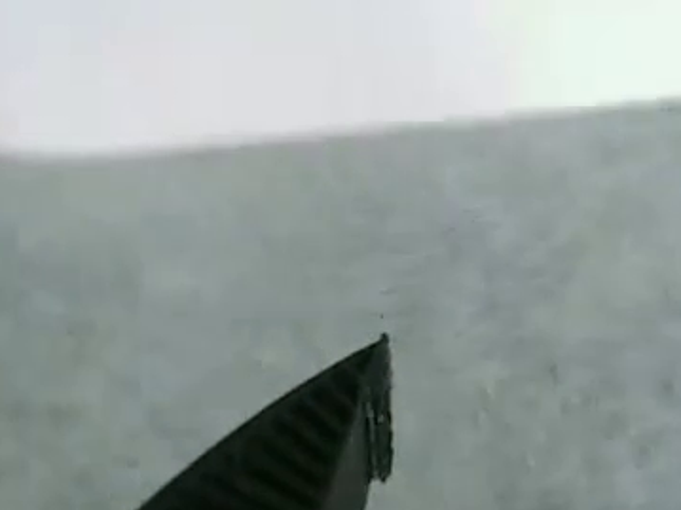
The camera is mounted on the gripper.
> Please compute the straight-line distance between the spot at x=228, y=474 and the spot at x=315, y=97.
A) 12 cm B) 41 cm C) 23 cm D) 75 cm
B) 41 cm
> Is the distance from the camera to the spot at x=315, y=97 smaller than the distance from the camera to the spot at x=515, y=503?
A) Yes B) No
B) No
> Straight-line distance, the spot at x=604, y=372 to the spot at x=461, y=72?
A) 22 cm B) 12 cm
A) 22 cm
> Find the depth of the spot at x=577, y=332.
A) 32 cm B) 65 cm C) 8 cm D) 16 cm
A) 32 cm
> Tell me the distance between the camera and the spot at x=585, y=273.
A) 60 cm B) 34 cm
B) 34 cm
